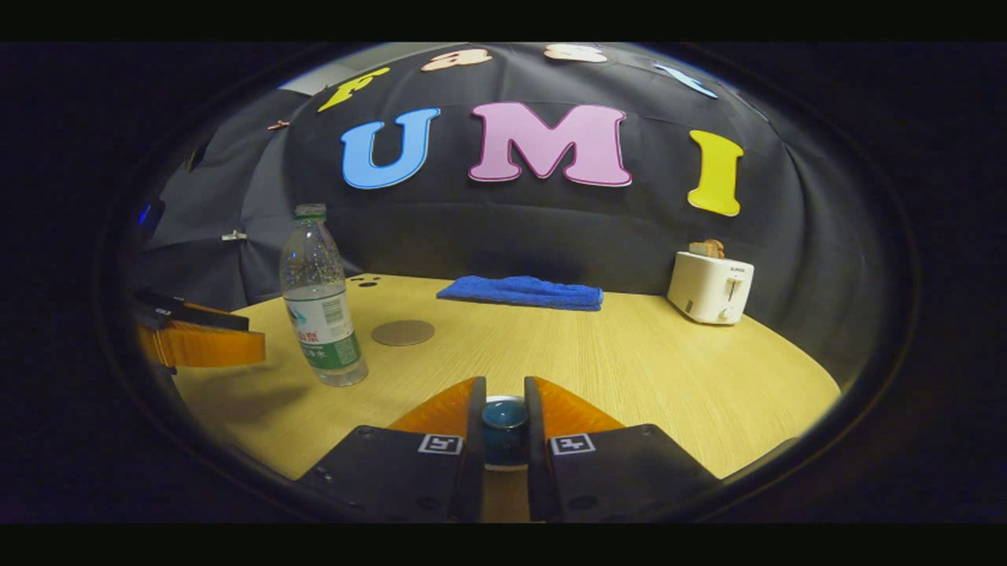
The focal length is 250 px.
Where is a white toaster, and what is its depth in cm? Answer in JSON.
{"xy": [710, 288], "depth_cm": 38.3}
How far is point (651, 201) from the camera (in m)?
0.50
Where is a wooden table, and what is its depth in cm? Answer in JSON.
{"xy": [645, 369], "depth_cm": 28.1}
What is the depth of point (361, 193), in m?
0.64
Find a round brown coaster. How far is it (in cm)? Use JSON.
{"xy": [403, 332], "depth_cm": 39.1}
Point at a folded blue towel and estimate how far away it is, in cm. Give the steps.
Position in the image: (523, 292)
Endpoints: (448, 285), (604, 297)
Apparent size = √((604 - 448)² + (297 - 285)²) = 156 px
Physical size ≈ 37.3 cm
Depth = focal length × physical size / apparent size = 250 × 37.3 / 156 = 59.8 cm
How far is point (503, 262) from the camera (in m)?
0.66
